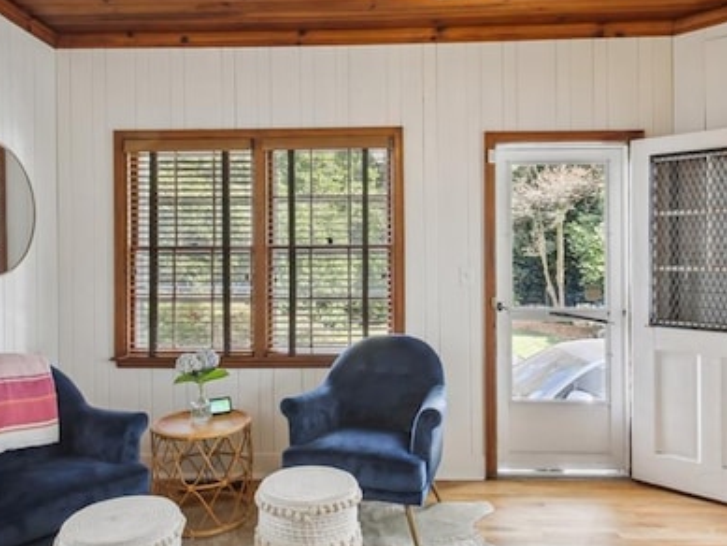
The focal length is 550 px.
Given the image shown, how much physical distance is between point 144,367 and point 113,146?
139cm

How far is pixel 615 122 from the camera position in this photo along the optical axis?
330 centimetres

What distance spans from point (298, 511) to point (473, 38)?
278 centimetres

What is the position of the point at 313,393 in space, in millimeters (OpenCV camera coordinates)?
(-265, 631, 2883)

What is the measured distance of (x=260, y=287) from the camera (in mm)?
3400

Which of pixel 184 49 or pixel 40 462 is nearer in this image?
pixel 40 462

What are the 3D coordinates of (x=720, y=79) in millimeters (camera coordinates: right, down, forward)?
(2048, -1112, 3114)

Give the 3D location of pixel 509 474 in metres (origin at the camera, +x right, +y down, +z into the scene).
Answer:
(0.90, 1.23, 3.39)

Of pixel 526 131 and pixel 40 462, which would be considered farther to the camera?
pixel 526 131

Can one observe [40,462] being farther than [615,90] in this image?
No

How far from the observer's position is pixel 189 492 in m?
2.93

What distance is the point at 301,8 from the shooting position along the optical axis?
3.05 meters

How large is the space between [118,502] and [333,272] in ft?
5.83

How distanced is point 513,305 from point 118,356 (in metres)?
2.48

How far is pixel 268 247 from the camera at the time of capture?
11.2 ft

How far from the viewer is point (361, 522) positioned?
280 centimetres

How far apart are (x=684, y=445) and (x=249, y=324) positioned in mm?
2656

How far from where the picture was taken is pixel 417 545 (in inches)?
96.6

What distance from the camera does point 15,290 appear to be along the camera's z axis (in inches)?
119

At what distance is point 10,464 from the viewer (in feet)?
8.05

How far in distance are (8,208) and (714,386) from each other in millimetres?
4001
